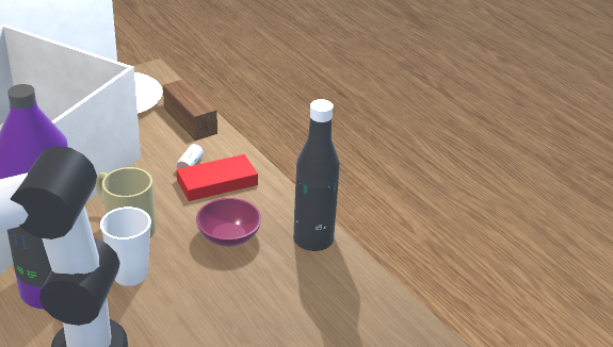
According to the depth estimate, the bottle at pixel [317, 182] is 1.3m from the camera.
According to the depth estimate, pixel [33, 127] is 1.1m from the camera.
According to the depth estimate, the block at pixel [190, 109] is 1.5m from the camera.
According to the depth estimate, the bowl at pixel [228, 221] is 1.4m from the camera.
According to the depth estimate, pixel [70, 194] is 1.0m from the camera.
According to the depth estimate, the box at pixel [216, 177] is 1.4m from the camera.
